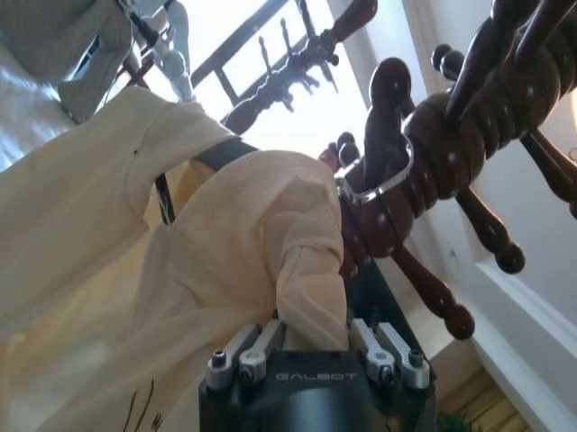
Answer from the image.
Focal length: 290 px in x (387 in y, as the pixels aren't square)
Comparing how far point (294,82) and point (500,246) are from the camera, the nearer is point (500,246).
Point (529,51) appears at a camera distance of 29.0 centimetres.
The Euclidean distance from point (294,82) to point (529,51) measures 88.8 centimetres.
